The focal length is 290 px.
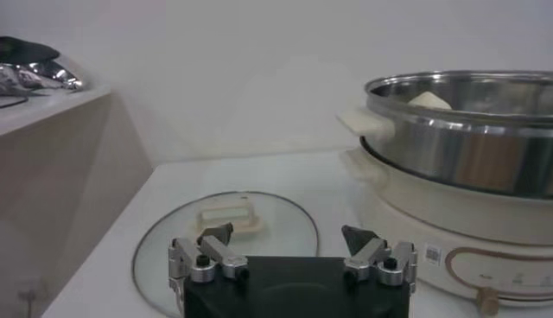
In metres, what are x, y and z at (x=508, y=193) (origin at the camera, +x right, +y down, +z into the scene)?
(0.205, 0.030, 0.250)

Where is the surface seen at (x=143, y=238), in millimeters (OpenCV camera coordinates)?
(-213, 125, 450)

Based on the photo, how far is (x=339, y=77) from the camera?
2.190 ft

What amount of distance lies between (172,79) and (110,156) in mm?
264

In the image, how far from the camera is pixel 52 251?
829 mm

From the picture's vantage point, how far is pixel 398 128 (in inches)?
11.78

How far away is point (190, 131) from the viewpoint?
70.3 centimetres

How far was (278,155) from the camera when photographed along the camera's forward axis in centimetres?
72.0

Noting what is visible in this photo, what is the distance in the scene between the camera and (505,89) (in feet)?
1.396

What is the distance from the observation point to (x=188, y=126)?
0.698 metres

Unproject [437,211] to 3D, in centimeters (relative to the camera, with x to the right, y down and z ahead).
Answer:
(16.9, 5.4, 29.9)

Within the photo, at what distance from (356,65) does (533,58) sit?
1.407 feet

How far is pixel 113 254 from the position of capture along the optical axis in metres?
0.426

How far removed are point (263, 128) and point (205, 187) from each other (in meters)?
0.212

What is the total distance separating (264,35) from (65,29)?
42.1cm

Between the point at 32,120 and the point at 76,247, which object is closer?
the point at 32,120

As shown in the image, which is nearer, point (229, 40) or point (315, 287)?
point (315, 287)

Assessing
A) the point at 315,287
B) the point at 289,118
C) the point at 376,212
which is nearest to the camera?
the point at 315,287

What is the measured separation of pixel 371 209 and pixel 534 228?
176 mm

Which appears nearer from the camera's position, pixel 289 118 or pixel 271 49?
pixel 271 49

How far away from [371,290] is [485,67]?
0.761 meters

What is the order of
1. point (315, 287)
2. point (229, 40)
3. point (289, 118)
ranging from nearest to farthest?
point (315, 287) < point (229, 40) < point (289, 118)

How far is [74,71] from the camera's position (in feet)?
1.919
